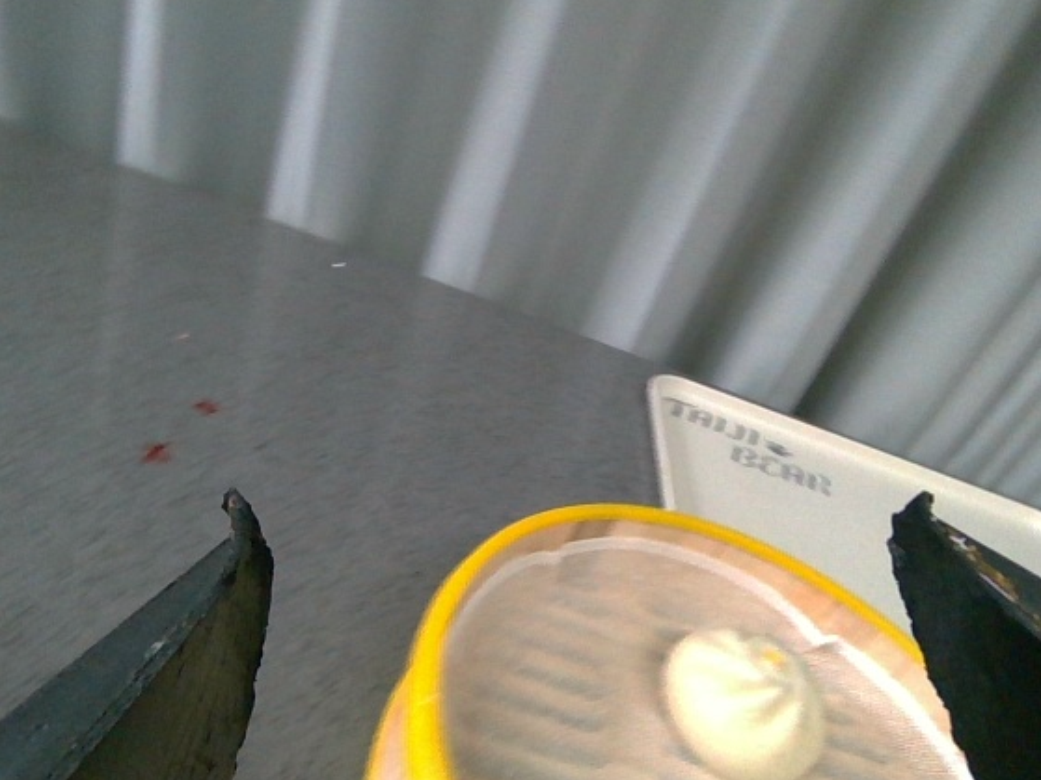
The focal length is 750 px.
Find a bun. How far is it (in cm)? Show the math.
Position in the image: (742, 706)
Edge pixels: (667, 709), (824, 709)
Apparent size = 824 - 667 = 157 px
Physical size: about 5.5 cm
Depth = focal length * physical size / apparent size = 750 * 5.5 / 157 = 26.3 cm
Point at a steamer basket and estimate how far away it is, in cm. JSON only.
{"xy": [414, 689], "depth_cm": 20.5}
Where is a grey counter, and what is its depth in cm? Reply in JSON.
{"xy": [133, 354], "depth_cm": 40.6}
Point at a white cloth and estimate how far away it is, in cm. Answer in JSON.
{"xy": [542, 674], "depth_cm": 27.1}
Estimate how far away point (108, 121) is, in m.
0.654
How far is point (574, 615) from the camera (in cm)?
30.1
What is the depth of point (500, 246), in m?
0.657
